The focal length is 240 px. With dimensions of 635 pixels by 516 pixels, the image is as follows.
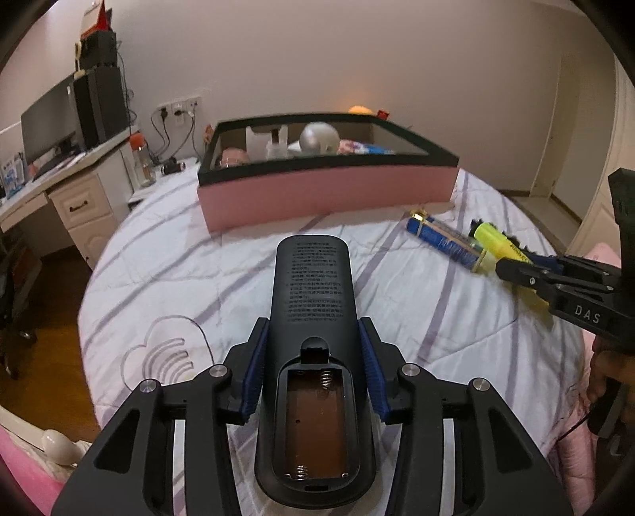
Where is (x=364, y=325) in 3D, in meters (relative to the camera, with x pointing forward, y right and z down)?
(0.109, 0.025, 0.030)

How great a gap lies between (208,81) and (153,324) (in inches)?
50.80

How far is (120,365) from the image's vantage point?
0.109m

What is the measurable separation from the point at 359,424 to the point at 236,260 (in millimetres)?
144

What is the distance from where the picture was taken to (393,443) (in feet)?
0.288

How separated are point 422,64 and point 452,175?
148.5 cm

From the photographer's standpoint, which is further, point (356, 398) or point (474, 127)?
point (474, 127)

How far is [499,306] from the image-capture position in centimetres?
14.8

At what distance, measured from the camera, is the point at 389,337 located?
135 millimetres

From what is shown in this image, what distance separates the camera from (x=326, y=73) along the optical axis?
103.1 cm

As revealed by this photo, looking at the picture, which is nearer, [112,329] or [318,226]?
[112,329]

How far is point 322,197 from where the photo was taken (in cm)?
22.3

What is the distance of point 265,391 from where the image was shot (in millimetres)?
91

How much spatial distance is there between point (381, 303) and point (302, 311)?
0.214 ft

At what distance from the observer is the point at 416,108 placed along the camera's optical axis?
1269mm

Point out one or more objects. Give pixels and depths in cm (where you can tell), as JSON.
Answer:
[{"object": "monitor", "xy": [47, 118]}, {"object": "blue battery pack", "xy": [448, 242], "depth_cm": 18.9}, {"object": "black remote control", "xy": [312, 301], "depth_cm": 11.9}]

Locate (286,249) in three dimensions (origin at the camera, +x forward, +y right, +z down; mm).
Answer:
(147, -15, -7)

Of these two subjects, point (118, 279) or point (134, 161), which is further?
point (134, 161)
